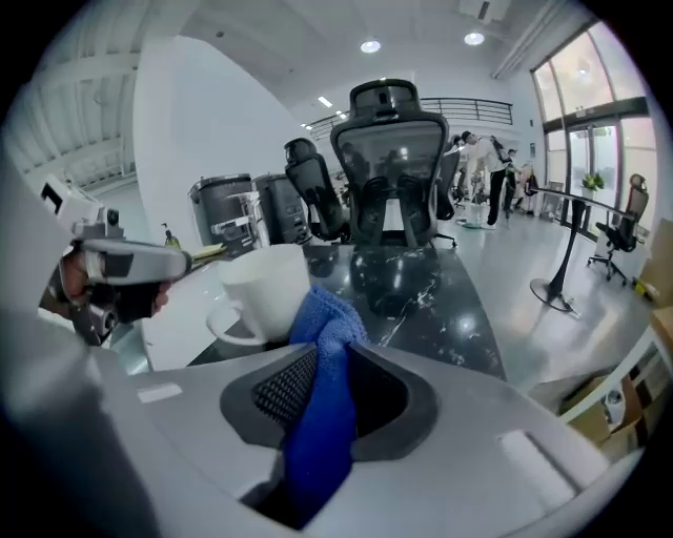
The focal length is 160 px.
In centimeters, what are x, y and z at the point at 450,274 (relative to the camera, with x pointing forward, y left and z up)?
(20.9, -17.3, -1.3)

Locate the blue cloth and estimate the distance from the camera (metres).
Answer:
[323,337], 0.109 metres

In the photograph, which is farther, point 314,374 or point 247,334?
point 247,334

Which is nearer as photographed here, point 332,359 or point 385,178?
point 332,359

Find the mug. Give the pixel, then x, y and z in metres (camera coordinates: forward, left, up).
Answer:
[264,293], at (0.111, 0.053, -0.021)

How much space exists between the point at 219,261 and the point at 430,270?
0.606m

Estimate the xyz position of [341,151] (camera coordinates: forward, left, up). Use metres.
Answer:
(0.640, -0.024, 0.529)

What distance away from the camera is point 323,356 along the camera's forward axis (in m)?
0.102

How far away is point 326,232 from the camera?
129.7cm

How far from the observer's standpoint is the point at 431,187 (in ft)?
2.116

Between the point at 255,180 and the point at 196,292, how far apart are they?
1.882 metres

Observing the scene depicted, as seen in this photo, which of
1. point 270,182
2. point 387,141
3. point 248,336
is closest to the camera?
point 248,336

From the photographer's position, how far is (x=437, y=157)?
1.736 feet

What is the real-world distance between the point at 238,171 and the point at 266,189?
470mm

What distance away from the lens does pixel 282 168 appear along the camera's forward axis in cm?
229.9

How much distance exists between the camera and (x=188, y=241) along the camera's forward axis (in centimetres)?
114.7

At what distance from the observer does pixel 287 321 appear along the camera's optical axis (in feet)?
0.415

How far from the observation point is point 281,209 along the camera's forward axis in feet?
6.015

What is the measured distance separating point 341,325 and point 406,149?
75.6 cm
